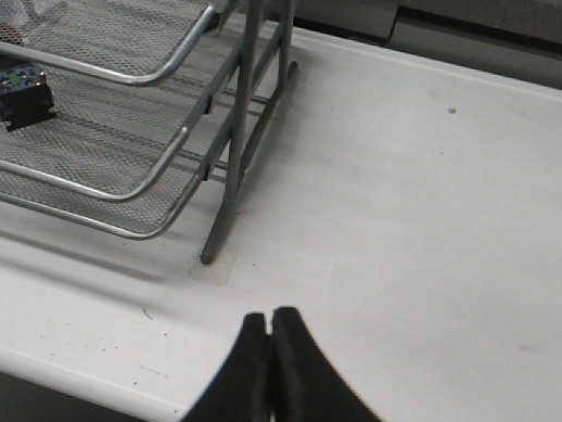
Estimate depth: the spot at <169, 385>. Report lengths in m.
0.339 m from the camera.

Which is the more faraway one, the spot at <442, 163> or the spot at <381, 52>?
My answer is the spot at <381, 52>.

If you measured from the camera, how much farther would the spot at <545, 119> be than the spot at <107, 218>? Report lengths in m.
Depth difference is 0.175 m.

